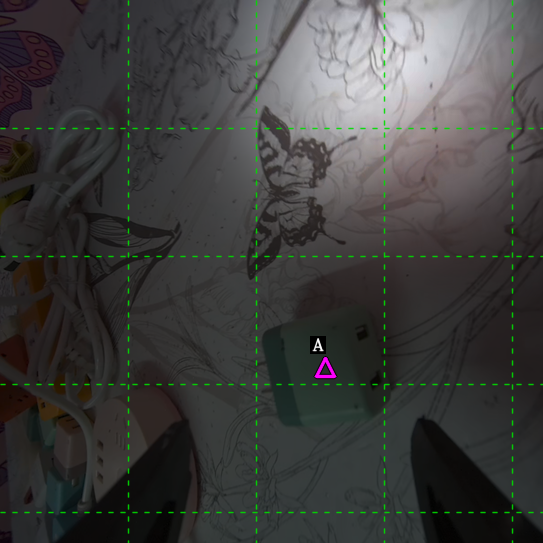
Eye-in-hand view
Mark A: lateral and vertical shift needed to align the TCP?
0.3 inches right, then 0.1 inches up
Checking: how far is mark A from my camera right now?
Approximately 4.7 inches
